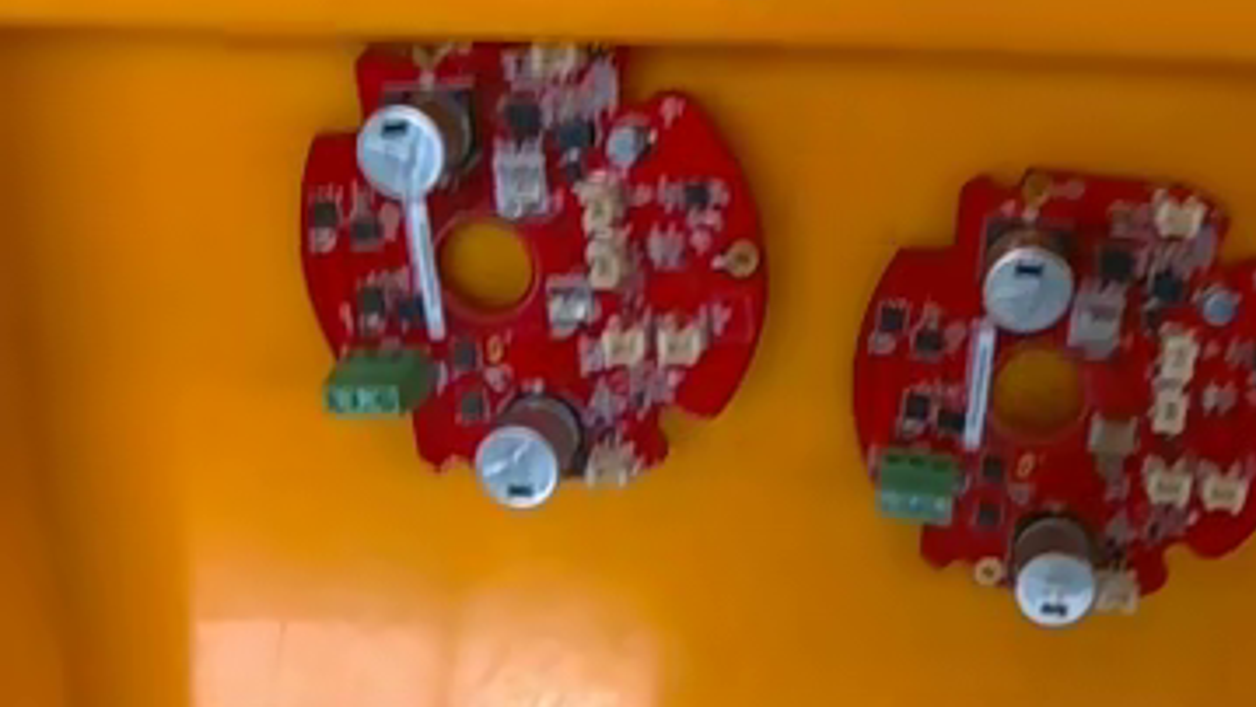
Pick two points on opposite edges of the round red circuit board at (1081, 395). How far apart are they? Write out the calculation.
Physical size ≈ 7.2 cm
Endpoints: (1054, 515), (1130, 180)
Apparent size = √((1130 − 1054)² + (515 − 180)²) = 344 px
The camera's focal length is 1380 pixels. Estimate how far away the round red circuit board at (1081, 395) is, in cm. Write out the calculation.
Distance from the camera = focal length × physical size / apparent size = 1380 × 7.2 / 344 = 28.9 cm
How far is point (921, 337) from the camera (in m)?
0.275
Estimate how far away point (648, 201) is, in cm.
25.6
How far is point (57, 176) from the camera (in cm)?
26.4
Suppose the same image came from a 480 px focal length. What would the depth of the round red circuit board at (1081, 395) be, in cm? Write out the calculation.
Distance from the camera = focal length × physical size / apparent size = 480 × 7.2 / 344 = 10.0 cm
